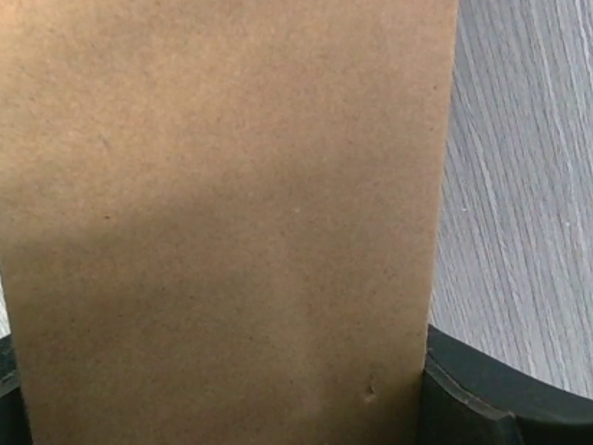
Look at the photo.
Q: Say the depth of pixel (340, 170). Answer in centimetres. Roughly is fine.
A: Approximately 8 centimetres
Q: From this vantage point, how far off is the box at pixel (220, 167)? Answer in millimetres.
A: Approximately 71 millimetres
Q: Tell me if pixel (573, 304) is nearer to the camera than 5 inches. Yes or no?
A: No
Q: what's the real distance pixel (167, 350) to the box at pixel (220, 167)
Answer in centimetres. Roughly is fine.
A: Approximately 3 centimetres
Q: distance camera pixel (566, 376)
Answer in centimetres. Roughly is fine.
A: Approximately 30 centimetres
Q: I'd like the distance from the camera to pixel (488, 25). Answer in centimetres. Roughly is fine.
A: Approximately 24 centimetres
